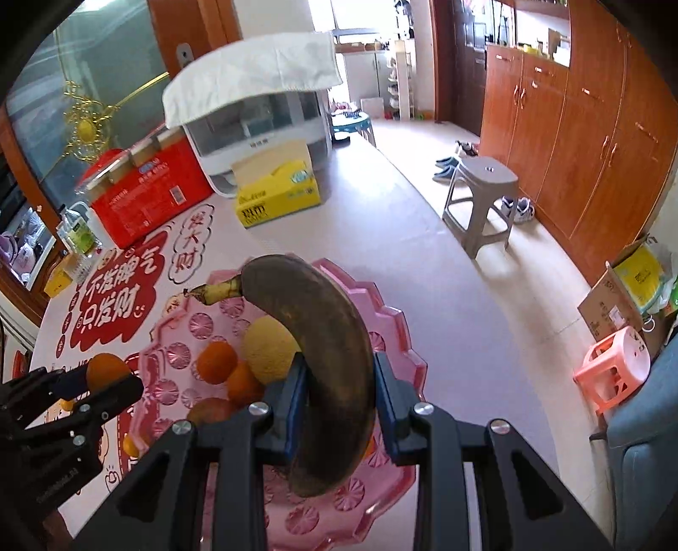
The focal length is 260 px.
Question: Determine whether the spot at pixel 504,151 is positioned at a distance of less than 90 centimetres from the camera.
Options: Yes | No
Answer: No

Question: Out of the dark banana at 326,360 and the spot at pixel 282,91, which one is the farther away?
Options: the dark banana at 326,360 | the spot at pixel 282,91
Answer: the spot at pixel 282,91

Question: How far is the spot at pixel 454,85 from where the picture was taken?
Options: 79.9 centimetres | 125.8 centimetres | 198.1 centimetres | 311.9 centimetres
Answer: 198.1 centimetres

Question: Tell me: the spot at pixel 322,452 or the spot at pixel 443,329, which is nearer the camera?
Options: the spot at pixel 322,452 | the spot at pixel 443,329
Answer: the spot at pixel 322,452

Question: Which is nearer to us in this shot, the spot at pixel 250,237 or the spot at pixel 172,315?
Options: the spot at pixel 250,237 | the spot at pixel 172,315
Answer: the spot at pixel 172,315

